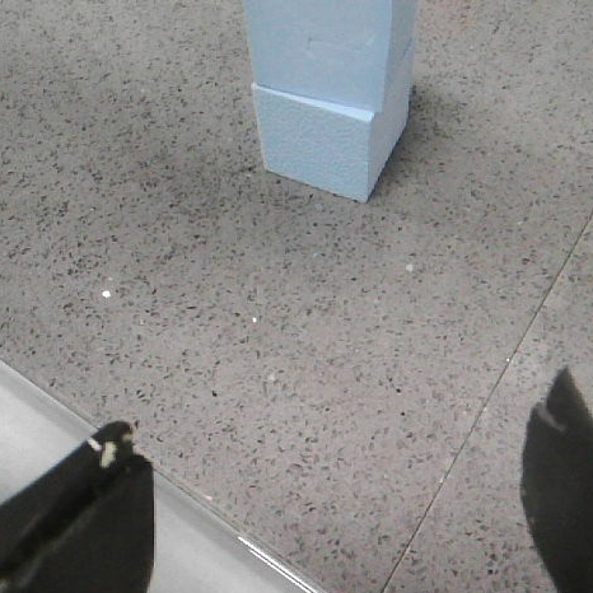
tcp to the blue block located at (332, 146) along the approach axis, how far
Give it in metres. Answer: 0.207
